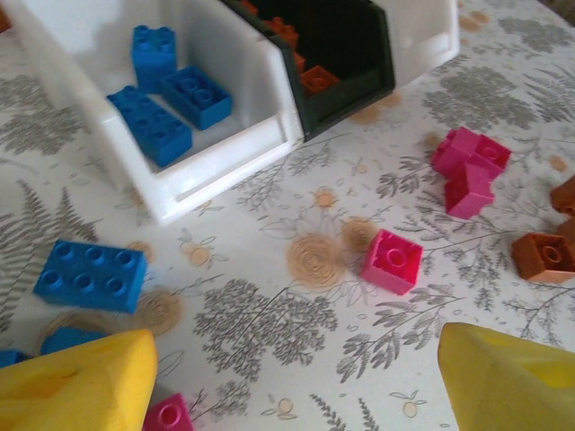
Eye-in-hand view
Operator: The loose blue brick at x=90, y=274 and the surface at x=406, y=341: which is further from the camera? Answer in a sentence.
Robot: Seen from the camera, of the loose blue brick at x=90, y=274 and the surface at x=406, y=341 the further one is the surface at x=406, y=341.
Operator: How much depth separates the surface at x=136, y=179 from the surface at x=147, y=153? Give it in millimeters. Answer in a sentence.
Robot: The surface at x=147, y=153 sits deeper in the scene than the surface at x=136, y=179, by 62 mm.
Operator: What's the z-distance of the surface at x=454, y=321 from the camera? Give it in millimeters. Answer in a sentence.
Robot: The surface at x=454, y=321 has a depth from the camera of 237 mm.
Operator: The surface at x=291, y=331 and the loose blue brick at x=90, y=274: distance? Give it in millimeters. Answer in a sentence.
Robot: The 3D distance between the surface at x=291, y=331 and the loose blue brick at x=90, y=274 comes to 117 mm.
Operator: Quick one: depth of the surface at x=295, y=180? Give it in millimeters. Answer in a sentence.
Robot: The surface at x=295, y=180 sits 275 mm from the camera.
